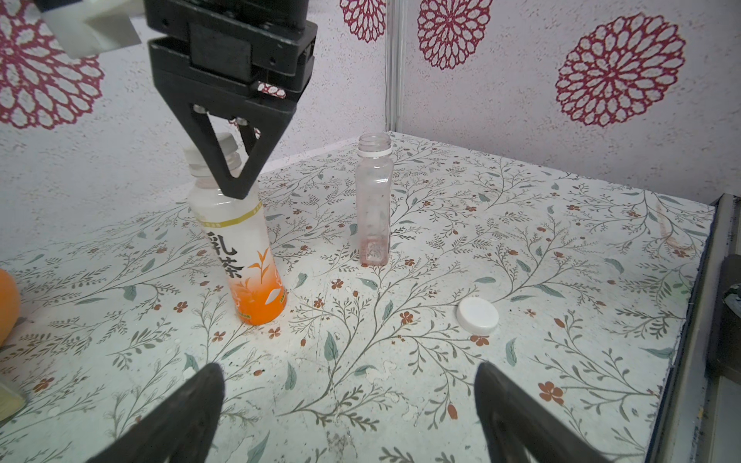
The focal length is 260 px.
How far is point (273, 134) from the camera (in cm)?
15.6
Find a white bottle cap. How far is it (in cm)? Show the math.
Position in the image: (477, 314)
Endpoints: (466, 330), (487, 300)
Size in the image = √((487 - 466)² + (330 - 300)²) = 37 px
Physical size ≈ 4.1 cm
Depth = focal length · physical size / size in the image = 260 · 4.1 / 37 = 28.8 cm
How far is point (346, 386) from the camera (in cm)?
23.5
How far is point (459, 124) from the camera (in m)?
0.732
